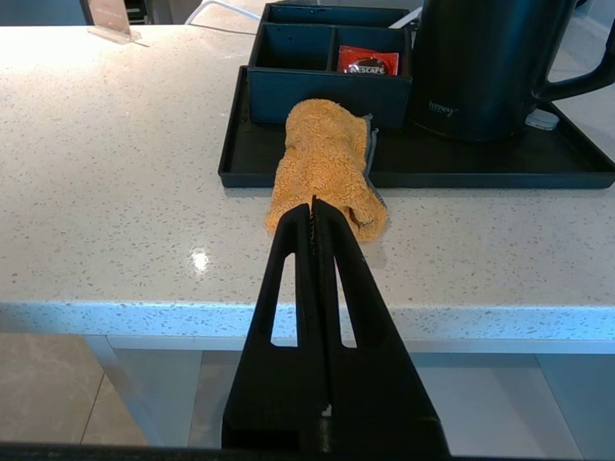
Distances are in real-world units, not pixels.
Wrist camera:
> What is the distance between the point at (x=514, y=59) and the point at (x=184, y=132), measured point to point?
Roughly 0.312 m
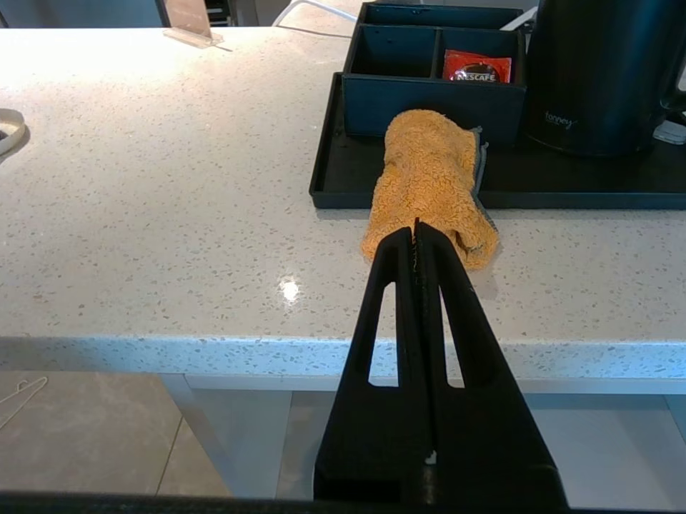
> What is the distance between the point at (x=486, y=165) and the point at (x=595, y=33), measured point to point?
Roughly 0.126 m
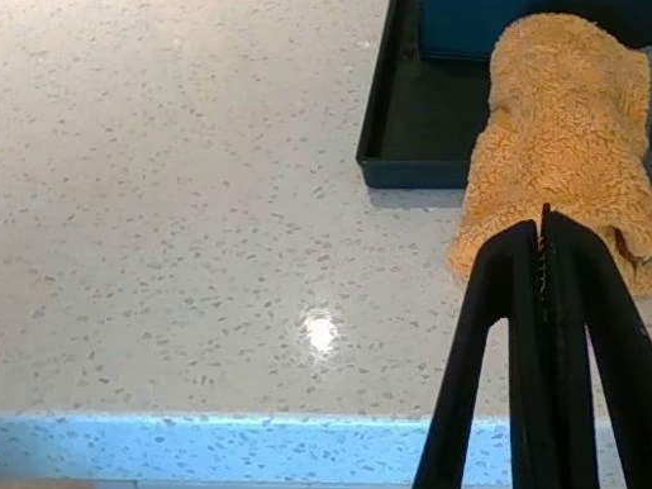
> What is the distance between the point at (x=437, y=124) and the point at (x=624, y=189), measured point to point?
Roughly 0.138 m
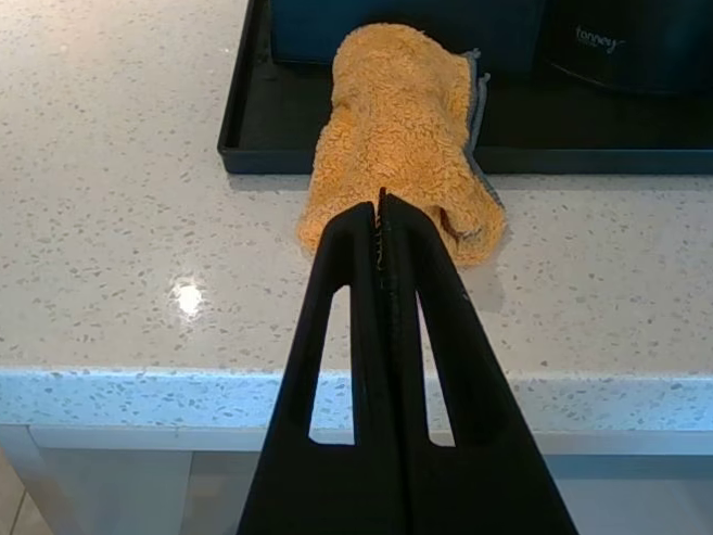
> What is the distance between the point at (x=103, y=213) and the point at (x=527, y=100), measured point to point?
Roughly 0.245 m
